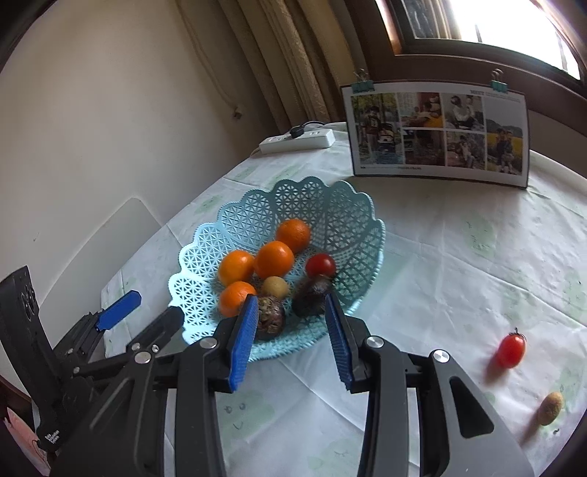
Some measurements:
- The blue basket at (x=330, y=206) from the spot at (x=278, y=326), distance, in inches? Digits only.
= 5.6
- Estimate the distance that separates the small yellow-brown fruit at (x=274, y=287) and the spot at (x=165, y=315). Report lengths in inches. Digits only.
= 3.9
- Please report the distance between the lens and the spot at (x=165, y=315). Report lengths in inches. Digits only.
= 5.4
- At what distance from the camera does the blue basket at (x=330, y=206) appear, in inches? Digits only.
= 9.8
- From the camera, how far is the brown wrinkled fruit at (x=270, y=317), in inches? Digits only.
= 6.7
- From where this photo was taken, how far away is the cherry tomato at (x=320, y=265), in inches? Digits only.
= 8.0
- what is distance of the spot at (x=220, y=406) to the camera
Report lengths in inches. Digits only.
= 6.1
- Guess how far the spot at (x=137, y=188) is from the lens. Report lengths in inches. Digits only.
= 23.8
